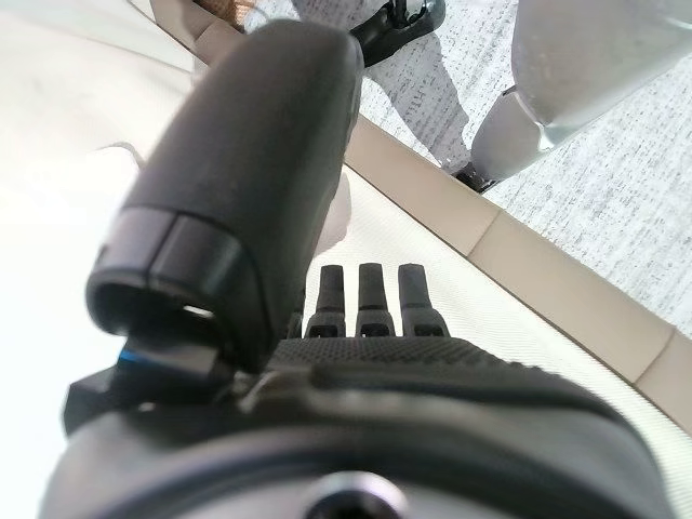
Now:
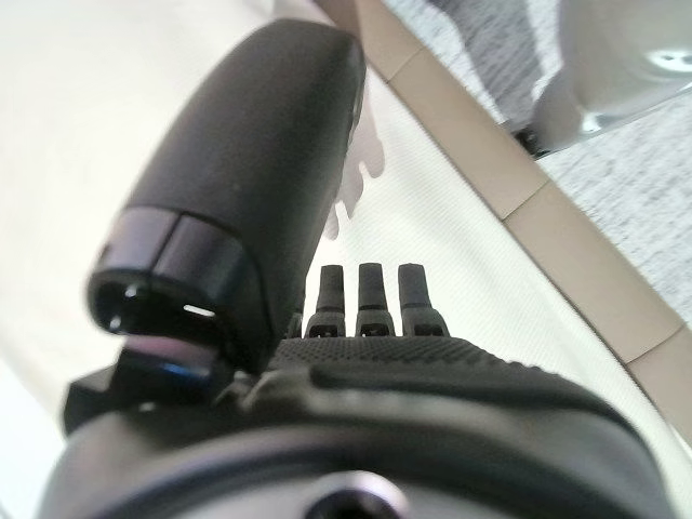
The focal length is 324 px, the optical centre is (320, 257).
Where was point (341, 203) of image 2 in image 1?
hidden
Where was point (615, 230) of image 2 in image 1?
[573, 248]
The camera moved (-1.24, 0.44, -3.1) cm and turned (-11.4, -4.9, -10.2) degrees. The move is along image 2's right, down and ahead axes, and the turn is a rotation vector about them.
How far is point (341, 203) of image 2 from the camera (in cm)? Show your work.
Match in image 1: hidden, so can't triangulate
Estimated depth ≈ 37.4 cm
